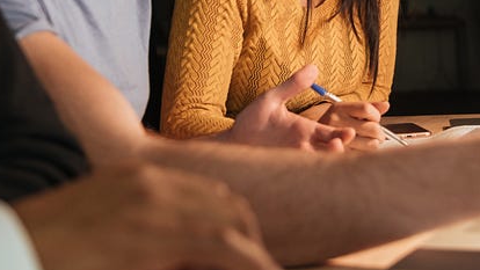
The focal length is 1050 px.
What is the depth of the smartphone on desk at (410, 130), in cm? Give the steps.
Endpoints: (387, 130), (430, 130)
Real span ≈ 8.7 cm
Apparent span = 430 - 387 = 43 px
Depth = focal length * real span / apparent span = 1050 * 8.7 / 43 = 212.4 cm
